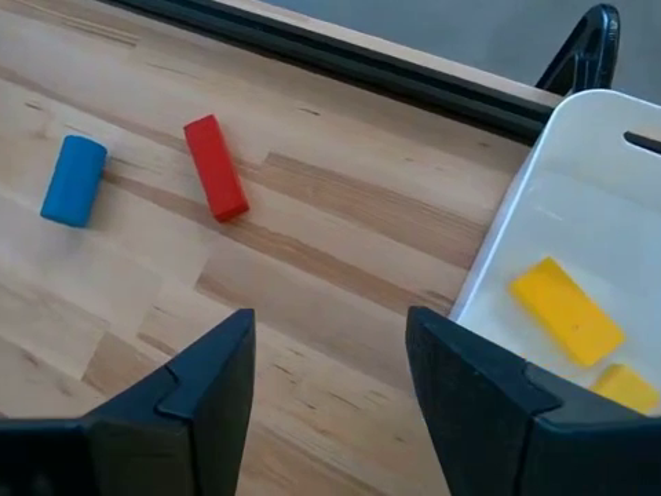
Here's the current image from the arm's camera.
**I need the approach-axis distance from the fingertips to the white tray near x=617, y=219.**
179 millimetres

**Determine if the white tray near x=617, y=219 is positioned left of the end effector. (Y/N)**
N

